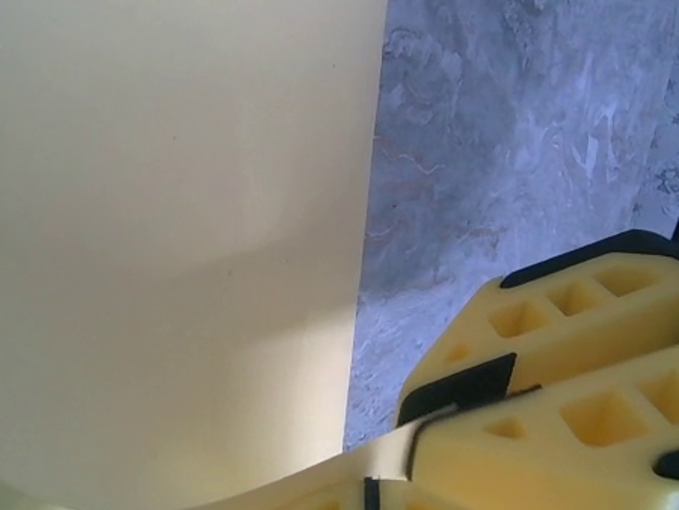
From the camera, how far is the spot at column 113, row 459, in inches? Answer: 3.6
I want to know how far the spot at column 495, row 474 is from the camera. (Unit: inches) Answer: 3.4
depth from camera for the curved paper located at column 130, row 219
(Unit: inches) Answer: 3.3
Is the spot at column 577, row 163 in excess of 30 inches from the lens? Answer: nope
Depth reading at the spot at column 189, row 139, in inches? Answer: 3.5
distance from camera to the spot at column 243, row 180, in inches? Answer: 4.0
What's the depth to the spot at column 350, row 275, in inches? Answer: 5.5
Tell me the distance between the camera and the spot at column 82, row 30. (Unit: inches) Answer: 2.8
